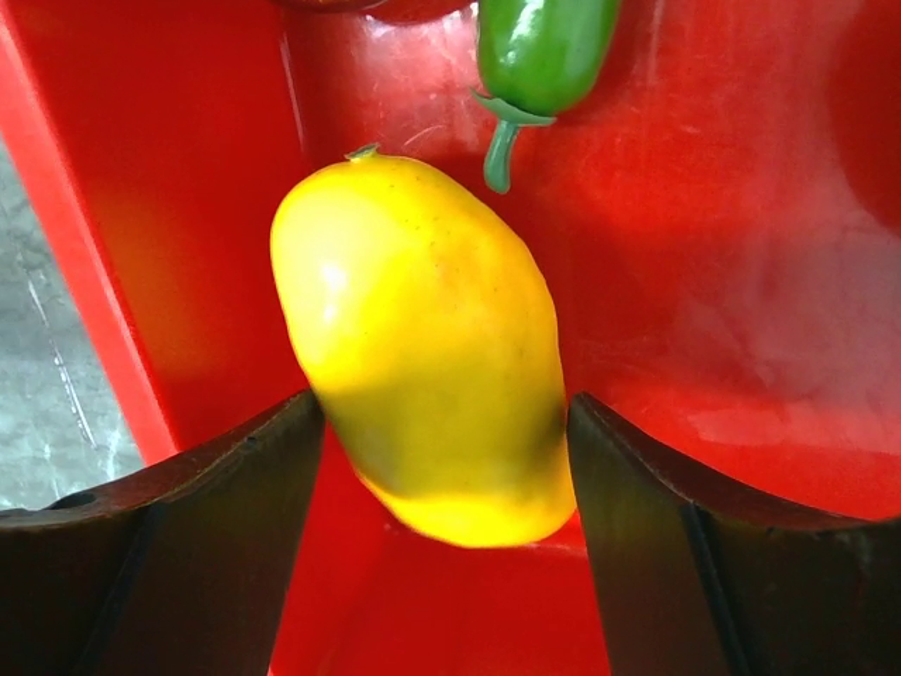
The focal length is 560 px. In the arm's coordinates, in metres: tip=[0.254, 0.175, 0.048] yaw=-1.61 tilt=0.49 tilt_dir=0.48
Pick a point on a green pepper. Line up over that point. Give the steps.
Green pepper: pixel (542, 48)
Where the gripper would land: (441, 403)
Offset right in the image ≈ 0.022 m
Offset up in the image ≈ 0.085 m
Image right, in the arm's axes = (cos(yaw), sin(yaw)) = (cos(-1.61), sin(-1.61)) = (-0.039, -0.999)
Image up, in the arm's axes = (-sin(yaw), cos(yaw)) = (0.999, -0.039)
Move = offset right · image right + offset up · image up = 0.022 · (-0.039, -0.999) + 0.085 · (0.999, -0.039) = (0.084, -0.025) m
Goal = tip + move = (0.254, 0.175) + (0.084, -0.025) = (0.338, 0.150) m
Length of the move = √(0.084² + (-0.025)²) = 0.088 m
Lined up to begin with (within 0.02 m)? 0.088 ≥ 0.02, so no
